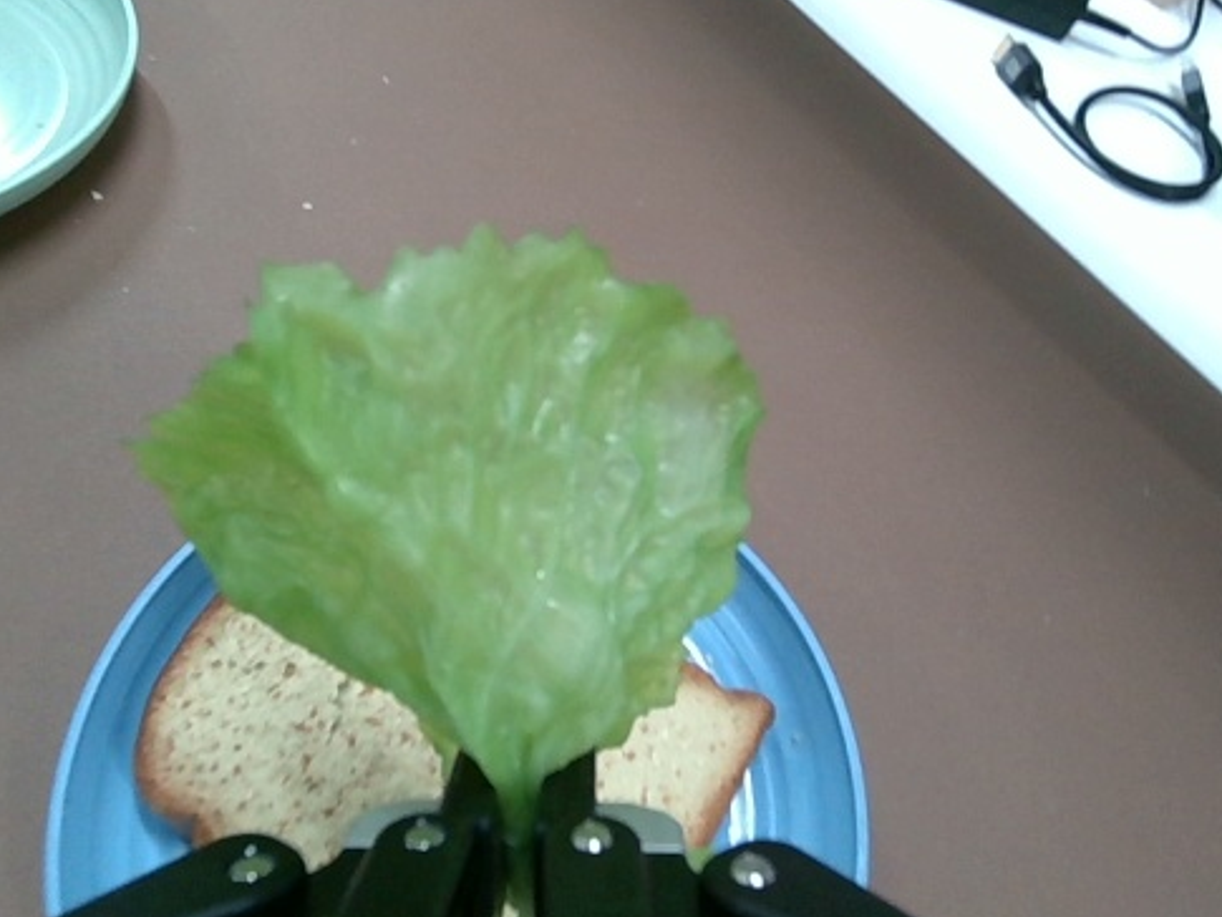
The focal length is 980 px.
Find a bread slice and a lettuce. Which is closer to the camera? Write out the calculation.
Bread slice: pixel (260, 739), depth ≈ 22.8 cm
Lettuce: pixel (462, 472), depth ≈ 13.8 cm
Compare the depths: 13.8 < 22.8
Closer to the camera: lettuce
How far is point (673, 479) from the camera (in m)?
0.145
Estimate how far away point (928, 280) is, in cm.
41.3
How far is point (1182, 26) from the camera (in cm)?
59.7
